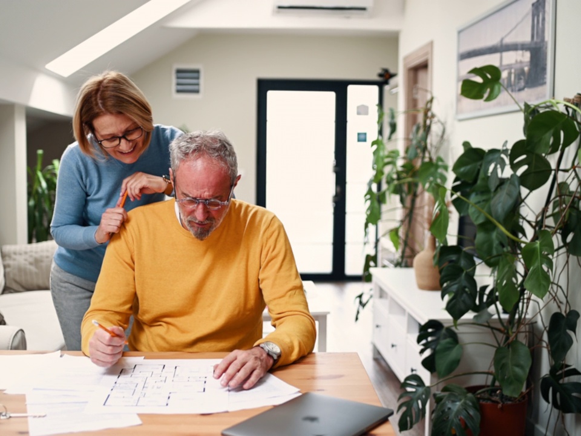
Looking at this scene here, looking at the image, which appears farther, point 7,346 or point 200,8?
point 200,8

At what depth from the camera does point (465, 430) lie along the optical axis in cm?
253

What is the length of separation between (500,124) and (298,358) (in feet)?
7.42

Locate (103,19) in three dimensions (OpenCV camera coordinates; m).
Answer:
(-1.18, -1.25, 3.99)

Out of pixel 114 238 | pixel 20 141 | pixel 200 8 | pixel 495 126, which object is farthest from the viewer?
pixel 200 8

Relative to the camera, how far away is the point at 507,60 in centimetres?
333

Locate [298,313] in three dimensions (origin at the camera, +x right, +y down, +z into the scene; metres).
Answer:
(0.02, 0.25, 1.68)

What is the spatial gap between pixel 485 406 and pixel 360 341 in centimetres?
202

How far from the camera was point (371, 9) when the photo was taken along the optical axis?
5576mm

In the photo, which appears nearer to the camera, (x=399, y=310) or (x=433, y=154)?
(x=399, y=310)

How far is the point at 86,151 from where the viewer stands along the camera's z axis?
1962mm

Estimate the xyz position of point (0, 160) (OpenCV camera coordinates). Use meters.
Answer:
(-1.94, -0.38, 4.21)

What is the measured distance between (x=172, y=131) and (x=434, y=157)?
2772mm

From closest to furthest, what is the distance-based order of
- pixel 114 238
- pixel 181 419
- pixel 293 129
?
1. pixel 181 419
2. pixel 114 238
3. pixel 293 129

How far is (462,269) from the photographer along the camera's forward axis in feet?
8.69

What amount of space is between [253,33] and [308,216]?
1.93 metres

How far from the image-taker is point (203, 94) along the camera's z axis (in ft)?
20.7

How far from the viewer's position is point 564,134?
2.33m

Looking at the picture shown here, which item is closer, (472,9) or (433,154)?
(472,9)

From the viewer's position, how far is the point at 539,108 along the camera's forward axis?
111 inches

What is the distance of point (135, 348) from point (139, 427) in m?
0.62

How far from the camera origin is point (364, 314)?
5.43 meters

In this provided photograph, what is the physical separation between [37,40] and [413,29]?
300 cm
